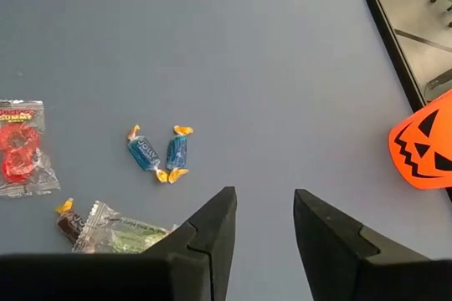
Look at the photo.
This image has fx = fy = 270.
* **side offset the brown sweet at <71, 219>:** left 14 cm
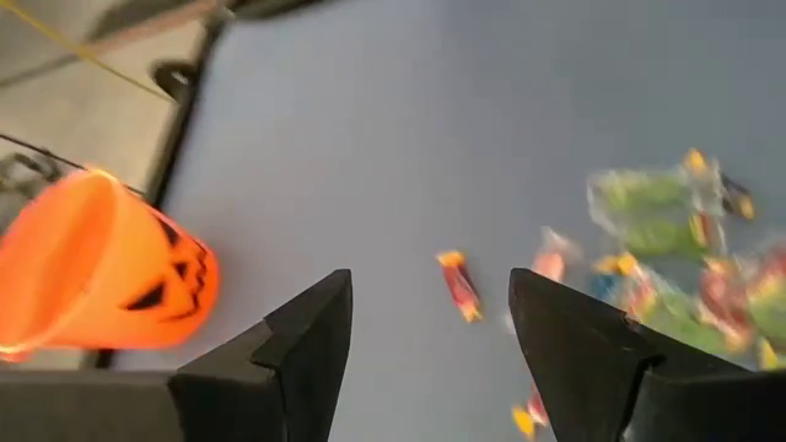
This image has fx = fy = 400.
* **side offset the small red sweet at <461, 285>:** right 4 cm
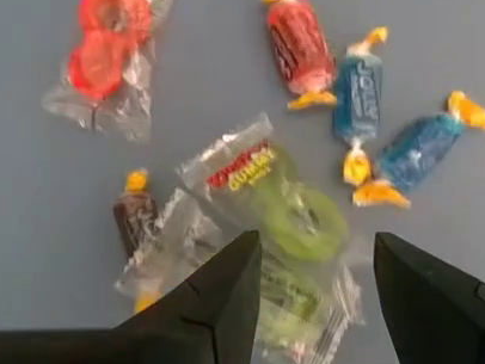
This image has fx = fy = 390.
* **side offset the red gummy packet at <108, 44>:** left 8 cm
